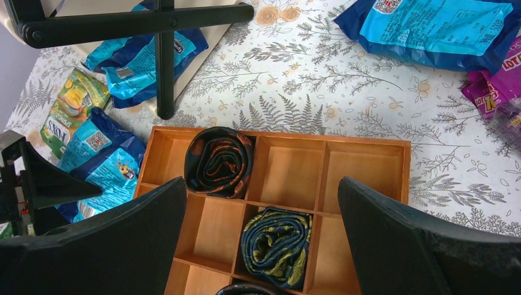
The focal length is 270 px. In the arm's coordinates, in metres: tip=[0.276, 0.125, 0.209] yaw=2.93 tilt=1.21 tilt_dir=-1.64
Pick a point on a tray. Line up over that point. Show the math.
Tray: pixel (372, 160)
Going straight down, the gripper lands at: (311, 209)
Error right in the image ~ 0.069 m
Error up in the image ~ 0.060 m
Image right, in the arm's axes = (cos(yaw), sin(yaw)) = (cos(2.93), sin(2.93)) = (-0.978, 0.210)
Image up, in the arm's axes = (-sin(yaw), cos(yaw)) = (-0.210, -0.978)
Move = error right * image right + error up * image up = 0.069 * (-0.978, 0.210) + 0.060 * (-0.210, -0.978) = (-0.080, -0.044) m
Goal = tip + move = (0.276, 0.125) + (-0.080, -0.044) = (0.196, 0.081) m
Length of the move = sqrt((-0.080)**2 + (-0.044)**2) = 0.091 m
Lined up before the move (within 0.02 m)? 0.091 >= 0.02, so no
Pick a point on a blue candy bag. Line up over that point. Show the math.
Blue candy bag: pixel (442, 35)
Going straight down, the gripper lands at: (311, 209)
Error right in the image ~ 0.157 m
Error up in the image ~ 0.185 m
Image right, in the arm's axes = (cos(yaw), sin(yaw)) = (cos(2.93), sin(2.93)) = (-0.978, 0.210)
Image up, in the arm's axes = (-sin(yaw), cos(yaw)) = (-0.210, -0.978)
Move = error right * image right + error up * image up = 0.157 * (-0.978, 0.210) + 0.185 * (-0.210, -0.978) = (-0.192, -0.148) m
Goal = tip + move = (0.276, 0.125) + (-0.192, -0.148) = (0.084, -0.023) m
Length of the move = sqrt((-0.192)**2 + (-0.148)**2) = 0.242 m
Lined up before the move (within 0.02 m)? 0.242 >= 0.02, so no
